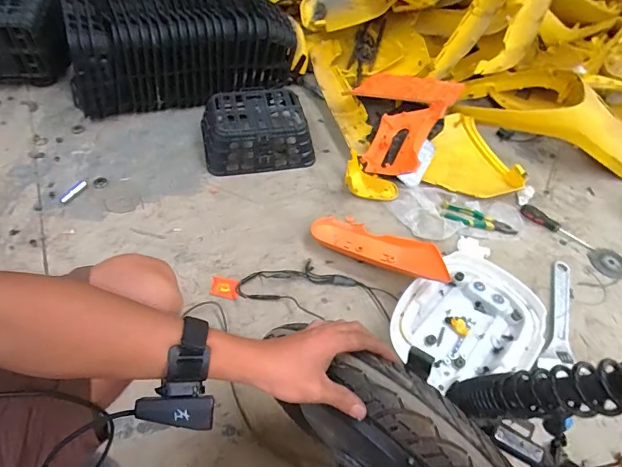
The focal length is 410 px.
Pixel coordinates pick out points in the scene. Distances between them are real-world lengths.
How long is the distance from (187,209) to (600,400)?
902 millimetres

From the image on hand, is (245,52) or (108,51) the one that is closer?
(108,51)

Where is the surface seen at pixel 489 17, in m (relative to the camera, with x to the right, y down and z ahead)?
(0.608, -0.738, 1.437)

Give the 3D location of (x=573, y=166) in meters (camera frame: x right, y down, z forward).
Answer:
(0.814, -0.208, 1.320)

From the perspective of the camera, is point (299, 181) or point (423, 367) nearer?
point (423, 367)

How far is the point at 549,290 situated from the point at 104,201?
1103mm

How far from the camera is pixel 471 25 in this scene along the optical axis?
1.469 meters

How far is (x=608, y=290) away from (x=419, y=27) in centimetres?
109.8

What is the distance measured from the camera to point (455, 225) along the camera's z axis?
1088mm

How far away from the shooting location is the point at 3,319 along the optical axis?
295 mm

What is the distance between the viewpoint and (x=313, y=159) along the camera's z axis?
3.927 ft

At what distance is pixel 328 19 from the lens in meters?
1.462

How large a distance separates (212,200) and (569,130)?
1023mm

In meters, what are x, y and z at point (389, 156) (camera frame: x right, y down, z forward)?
(0.227, -0.225, 1.209)

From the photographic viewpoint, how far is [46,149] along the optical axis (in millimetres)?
1088

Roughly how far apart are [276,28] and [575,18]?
3.829 feet

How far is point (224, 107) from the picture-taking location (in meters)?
1.186

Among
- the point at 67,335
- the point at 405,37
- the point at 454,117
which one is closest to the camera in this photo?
the point at 67,335

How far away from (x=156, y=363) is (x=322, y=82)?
1211 millimetres

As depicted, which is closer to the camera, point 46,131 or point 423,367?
point 423,367

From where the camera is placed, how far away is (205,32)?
1.131 meters

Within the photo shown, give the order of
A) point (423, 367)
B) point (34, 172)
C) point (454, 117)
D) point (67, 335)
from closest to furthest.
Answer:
point (67, 335) → point (423, 367) → point (34, 172) → point (454, 117)

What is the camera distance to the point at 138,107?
3.963 ft
